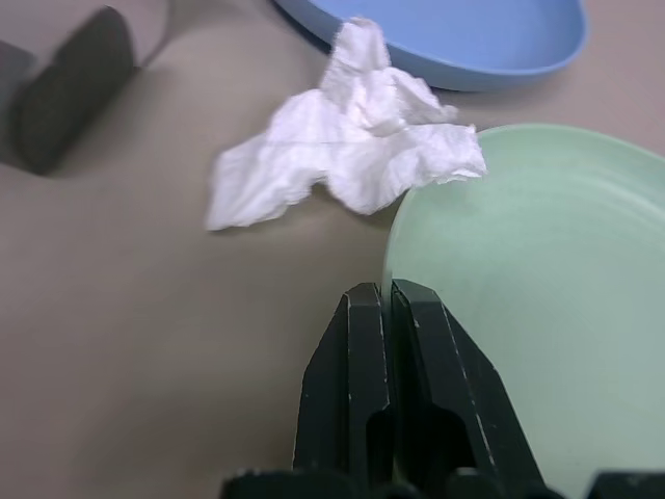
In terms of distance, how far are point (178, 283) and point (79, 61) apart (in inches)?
2.56

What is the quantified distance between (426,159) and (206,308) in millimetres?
71

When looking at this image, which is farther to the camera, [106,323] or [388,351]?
[106,323]

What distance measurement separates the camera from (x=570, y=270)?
0.14 meters

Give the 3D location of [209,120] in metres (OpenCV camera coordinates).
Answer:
(-0.040, -0.044, 0.140)

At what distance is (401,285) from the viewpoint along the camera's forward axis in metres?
0.10

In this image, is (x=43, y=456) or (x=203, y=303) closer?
(x=43, y=456)

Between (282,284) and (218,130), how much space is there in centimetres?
6.0

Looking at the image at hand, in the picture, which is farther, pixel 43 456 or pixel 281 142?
pixel 281 142

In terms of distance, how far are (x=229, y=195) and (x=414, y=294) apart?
0.06m

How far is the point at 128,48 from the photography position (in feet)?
0.42

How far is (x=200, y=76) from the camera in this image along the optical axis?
0.486 feet

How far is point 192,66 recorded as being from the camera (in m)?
0.15

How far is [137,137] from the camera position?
0.420ft

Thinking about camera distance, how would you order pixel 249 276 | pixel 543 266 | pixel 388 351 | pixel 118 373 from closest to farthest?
pixel 388 351
pixel 118 373
pixel 249 276
pixel 543 266

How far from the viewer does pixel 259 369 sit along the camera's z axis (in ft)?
0.34

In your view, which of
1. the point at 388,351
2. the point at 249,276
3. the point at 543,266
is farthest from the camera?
the point at 543,266

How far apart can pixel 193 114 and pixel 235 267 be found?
0.195 ft

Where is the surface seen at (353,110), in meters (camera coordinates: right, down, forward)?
(0.008, -0.042, 0.124)

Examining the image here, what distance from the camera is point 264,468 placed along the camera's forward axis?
0.306 feet

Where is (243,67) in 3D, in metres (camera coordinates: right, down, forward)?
(-0.032, -0.070, 0.157)

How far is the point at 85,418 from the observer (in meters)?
0.09

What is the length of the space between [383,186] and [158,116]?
79mm
